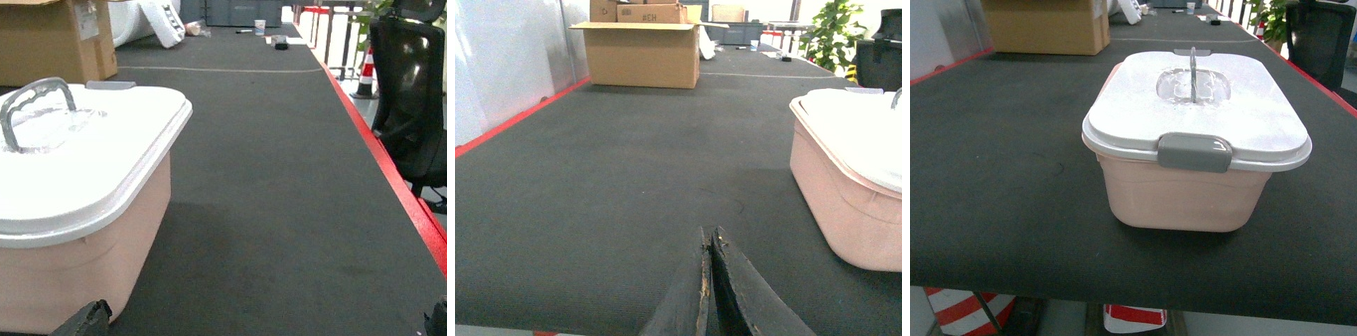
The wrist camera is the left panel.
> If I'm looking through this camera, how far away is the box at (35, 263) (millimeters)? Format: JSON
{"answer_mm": 299}
